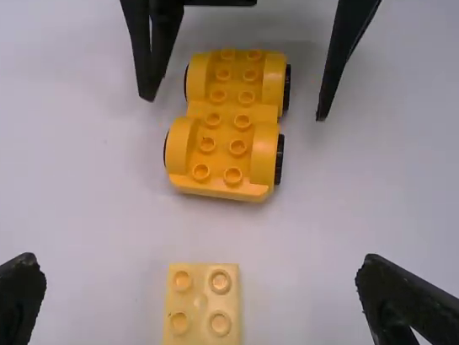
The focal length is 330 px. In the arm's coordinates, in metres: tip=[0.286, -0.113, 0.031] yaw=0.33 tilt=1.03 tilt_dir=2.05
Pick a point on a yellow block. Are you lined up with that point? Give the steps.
Yellow block: pixel (201, 320)
Where the gripper would land if lowered straight down: (227, 297)
Offset right in the image ≈ -0.011 m
Offset up in the image ≈ -0.009 m
Image right, in the arm's axes = (cos(yaw), sin(yaw)) = (cos(0.33), sin(0.33)) = (0.946, 0.324)
Image up, in the arm's axes = (-sin(yaw), cos(yaw)) = (-0.324, 0.946)
Move = offset right × image right + offset up × image up = -0.011 × (0.946, 0.324) + (-0.009) × (-0.324, 0.946) = (-0.007, -0.012) m
Goal = tip + move = (0.286, -0.113) + (-0.007, -0.012) = (0.279, -0.125) m
Distance to move = √((-0.007)² + (-0.012)²) = 0.014 m
Lined up (within 0.02 m)? 0.014 < 0.02, so yes
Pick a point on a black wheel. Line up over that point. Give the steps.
Black wheel: pixel (282, 137)
Where the gripper would land if lowered straight down: (227, 297)
Offset right in the image ≈ 0.032 m
Offset up in the image ≈ 0.072 m
Image right, in the arm's axes = (cos(yaw), sin(yaw)) = (cos(0.33), sin(0.33)) = (0.946, 0.324)
Image up, in the arm's axes = (-sin(yaw), cos(yaw)) = (-0.324, 0.946)
Move = offset right × image right + offset up × image up = 0.032 × (0.946, 0.324) + 0.072 × (-0.324, 0.946) = (0.007, 0.078) m
Goal = tip + move = (0.286, -0.113) + (0.007, 0.078) = (0.293, -0.035) m
Distance to move = √(0.007² + 0.078²) = 0.078 m
Already lined up (within 0.02 m)? 0.078 ≥ 0.02, so no
